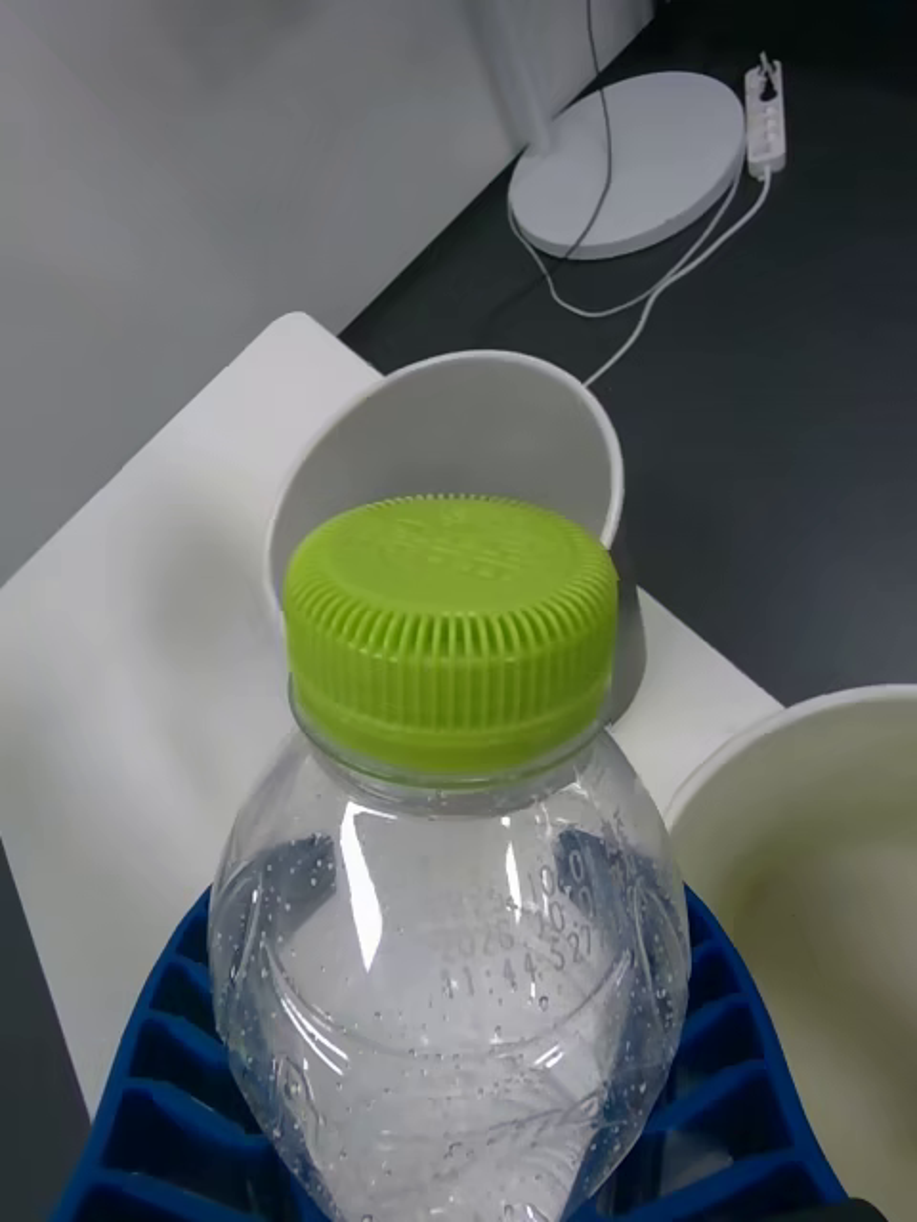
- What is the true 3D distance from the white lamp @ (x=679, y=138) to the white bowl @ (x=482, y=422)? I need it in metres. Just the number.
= 1.697
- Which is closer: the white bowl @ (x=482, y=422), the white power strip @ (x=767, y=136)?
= white bowl
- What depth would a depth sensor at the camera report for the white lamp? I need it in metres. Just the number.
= 1.742
